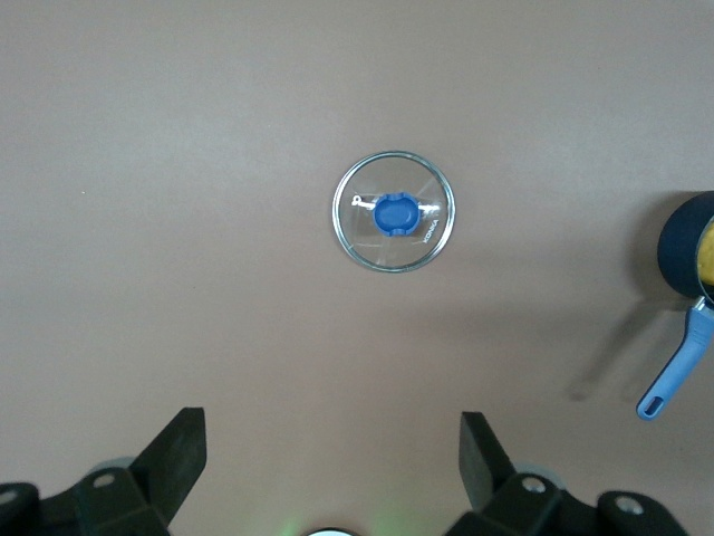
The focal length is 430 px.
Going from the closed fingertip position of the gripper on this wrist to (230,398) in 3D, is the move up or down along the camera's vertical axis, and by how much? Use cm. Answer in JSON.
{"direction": "down", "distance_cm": 13.3}

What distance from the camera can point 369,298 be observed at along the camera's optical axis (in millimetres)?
644

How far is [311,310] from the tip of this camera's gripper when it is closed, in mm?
488

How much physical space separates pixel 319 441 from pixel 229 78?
555 mm

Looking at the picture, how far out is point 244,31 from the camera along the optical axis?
578mm

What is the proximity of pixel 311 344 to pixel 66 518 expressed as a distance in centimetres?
56.1

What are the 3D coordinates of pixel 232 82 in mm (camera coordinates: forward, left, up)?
(590, 175, 261)

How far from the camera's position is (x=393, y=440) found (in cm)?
68.6

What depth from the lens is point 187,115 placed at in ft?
1.961

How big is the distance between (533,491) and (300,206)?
21.78 inches

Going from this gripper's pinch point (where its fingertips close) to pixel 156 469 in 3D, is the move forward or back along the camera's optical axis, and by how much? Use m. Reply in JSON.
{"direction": "back", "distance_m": 0.049}

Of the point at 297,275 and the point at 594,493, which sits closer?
the point at 297,275

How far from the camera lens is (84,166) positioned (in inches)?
24.03

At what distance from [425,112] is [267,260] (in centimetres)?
30.7

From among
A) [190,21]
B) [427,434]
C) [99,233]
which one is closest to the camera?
[190,21]

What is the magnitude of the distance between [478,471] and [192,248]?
1.917 ft

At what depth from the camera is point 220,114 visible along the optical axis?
23.51 inches

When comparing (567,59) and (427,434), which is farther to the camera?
(427,434)

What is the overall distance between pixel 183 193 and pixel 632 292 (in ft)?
2.211

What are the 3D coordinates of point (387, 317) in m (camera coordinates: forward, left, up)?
(0.649, -0.041, -0.067)

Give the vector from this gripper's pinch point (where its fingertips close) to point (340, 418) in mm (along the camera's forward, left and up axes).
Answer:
(515, 21, -166)

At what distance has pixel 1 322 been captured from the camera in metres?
0.652

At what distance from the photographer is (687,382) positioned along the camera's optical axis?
666 mm

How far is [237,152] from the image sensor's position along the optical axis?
606 mm

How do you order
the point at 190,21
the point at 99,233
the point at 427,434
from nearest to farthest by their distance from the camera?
the point at 190,21, the point at 99,233, the point at 427,434

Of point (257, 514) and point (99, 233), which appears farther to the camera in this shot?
point (257, 514)

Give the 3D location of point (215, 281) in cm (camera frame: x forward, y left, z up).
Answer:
(64.1, 21.4, -1.4)
